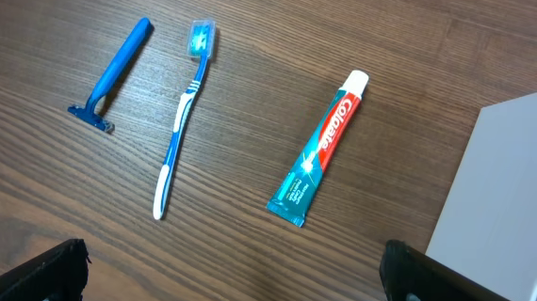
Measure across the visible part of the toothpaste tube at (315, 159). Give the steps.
Physical size ≈ 14.3 cm
Opposite edges: (283, 216), (365, 74)
Apparent size = √((365 - 283)² + (216 - 74)²) = 164 px
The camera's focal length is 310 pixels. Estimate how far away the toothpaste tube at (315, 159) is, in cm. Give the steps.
Depth = focal length · physical size / apparent size = 310 · 14.3 / 164 = 27.0 cm
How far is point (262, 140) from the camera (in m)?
0.280
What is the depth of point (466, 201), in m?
0.239
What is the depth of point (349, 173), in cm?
27.4
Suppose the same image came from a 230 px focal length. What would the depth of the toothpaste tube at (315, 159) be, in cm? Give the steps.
Depth = focal length · physical size / apparent size = 230 · 14.3 / 164 = 20.1 cm
